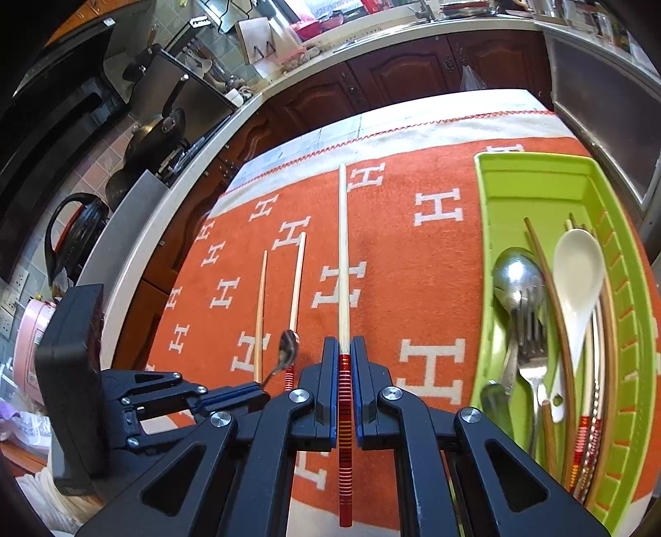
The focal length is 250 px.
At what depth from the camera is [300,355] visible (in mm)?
210

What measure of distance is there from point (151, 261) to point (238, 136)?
1.633ft

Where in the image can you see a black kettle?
(70, 244)

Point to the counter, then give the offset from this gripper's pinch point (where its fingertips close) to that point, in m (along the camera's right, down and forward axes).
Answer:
(310, 140), offset (-0.064, -0.322, 0.321)

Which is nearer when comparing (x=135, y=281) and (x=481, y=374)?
(x=481, y=374)

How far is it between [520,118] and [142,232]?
751mm

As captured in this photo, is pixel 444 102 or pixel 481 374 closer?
pixel 481 374

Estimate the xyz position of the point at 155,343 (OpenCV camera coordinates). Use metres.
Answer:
(-0.333, 0.110, 0.354)

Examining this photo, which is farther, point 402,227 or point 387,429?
point 402,227

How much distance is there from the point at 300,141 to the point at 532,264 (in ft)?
1.63

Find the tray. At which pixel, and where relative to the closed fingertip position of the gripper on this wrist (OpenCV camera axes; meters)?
[488, 231], offset (0.089, -0.068, 0.006)

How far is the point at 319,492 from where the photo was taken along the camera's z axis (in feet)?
0.46

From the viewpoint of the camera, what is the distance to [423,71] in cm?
62.5

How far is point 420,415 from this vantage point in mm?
67

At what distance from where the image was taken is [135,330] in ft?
1.26

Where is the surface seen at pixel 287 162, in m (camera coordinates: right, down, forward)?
(-0.104, -0.229, 0.438)

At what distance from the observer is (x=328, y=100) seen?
31.02 inches

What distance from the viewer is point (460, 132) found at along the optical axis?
26.2 centimetres

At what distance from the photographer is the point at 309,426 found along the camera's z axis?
0.07 meters

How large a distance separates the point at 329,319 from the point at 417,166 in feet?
0.65

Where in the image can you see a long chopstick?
[342,247]
